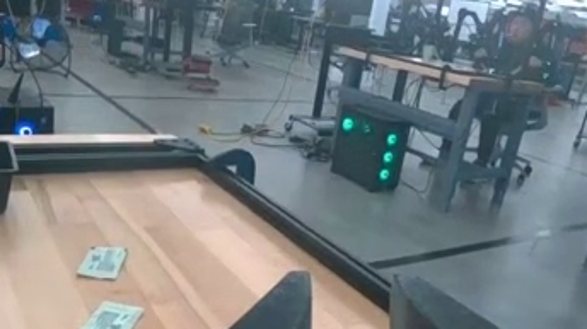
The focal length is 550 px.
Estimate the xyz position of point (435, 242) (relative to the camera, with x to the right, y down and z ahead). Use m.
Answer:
(0.747, 0.413, 2.878)

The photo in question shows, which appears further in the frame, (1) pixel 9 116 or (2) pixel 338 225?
(2) pixel 338 225

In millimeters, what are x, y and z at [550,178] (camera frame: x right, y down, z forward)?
(1994, 109, 4287)

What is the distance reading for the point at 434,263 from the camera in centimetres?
264.4

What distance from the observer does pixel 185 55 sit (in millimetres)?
4759

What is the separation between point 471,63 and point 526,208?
109.0 centimetres

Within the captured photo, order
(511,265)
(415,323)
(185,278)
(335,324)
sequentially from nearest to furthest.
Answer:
(415,323)
(335,324)
(185,278)
(511,265)

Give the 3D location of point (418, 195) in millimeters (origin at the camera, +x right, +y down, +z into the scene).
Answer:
(815, 203, 3593)

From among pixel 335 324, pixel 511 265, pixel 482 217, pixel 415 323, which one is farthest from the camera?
pixel 482 217

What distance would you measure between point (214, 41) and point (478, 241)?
9.686 feet

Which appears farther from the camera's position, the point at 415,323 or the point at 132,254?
the point at 132,254

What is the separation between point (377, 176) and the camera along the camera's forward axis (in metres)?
3.529

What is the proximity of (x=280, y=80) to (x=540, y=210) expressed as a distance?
2.382 metres

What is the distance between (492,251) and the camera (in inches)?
114.15

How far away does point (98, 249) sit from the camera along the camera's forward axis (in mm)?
533

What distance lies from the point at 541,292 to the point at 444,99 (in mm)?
1865

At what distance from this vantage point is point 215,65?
499.7 cm

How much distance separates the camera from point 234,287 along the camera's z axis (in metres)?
0.503

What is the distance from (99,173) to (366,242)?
2130 mm

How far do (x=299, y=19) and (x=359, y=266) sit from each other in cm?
436.8

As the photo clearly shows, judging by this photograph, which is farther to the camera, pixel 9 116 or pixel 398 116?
pixel 398 116

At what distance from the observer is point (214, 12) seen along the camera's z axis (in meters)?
4.819

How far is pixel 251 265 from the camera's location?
0.550 m
